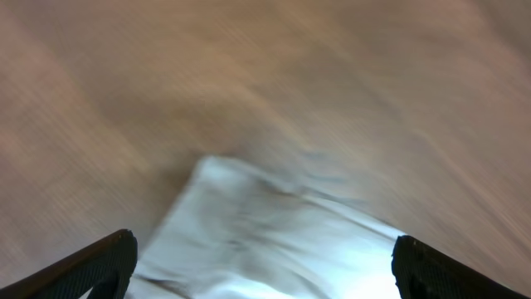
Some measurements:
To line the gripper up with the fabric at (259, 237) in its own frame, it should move 6 mm to the left and 107 mm down.
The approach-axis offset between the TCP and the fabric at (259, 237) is 114 mm.
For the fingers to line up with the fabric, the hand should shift 6 mm to the left.
